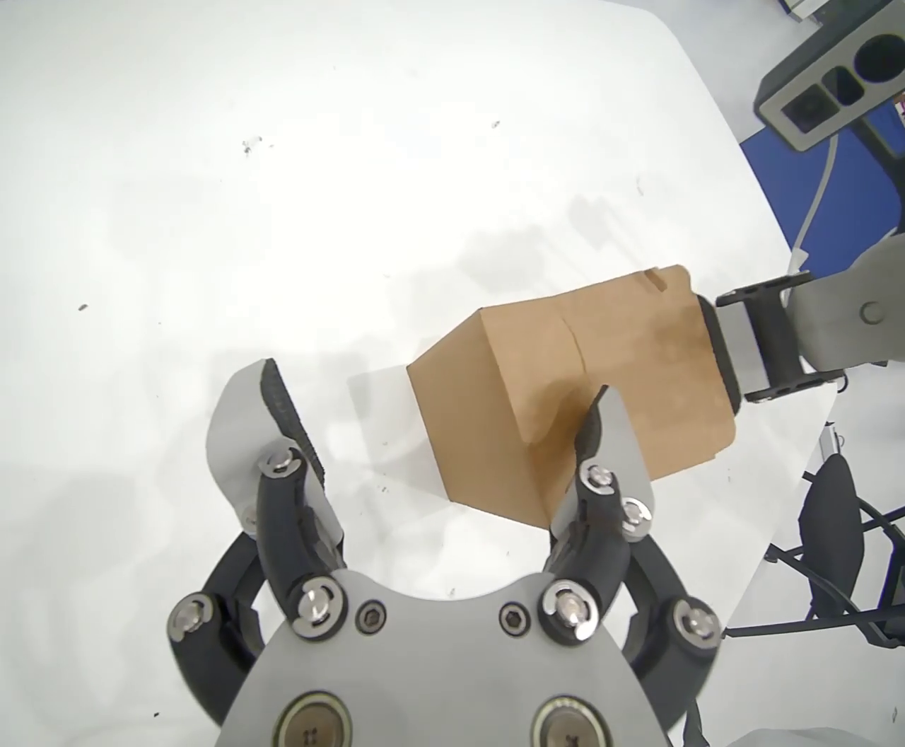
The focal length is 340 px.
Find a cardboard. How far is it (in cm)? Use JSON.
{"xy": [504, 392], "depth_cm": 11.1}
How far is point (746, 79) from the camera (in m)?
2.453
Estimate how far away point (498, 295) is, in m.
0.220
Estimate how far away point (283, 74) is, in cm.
18.4
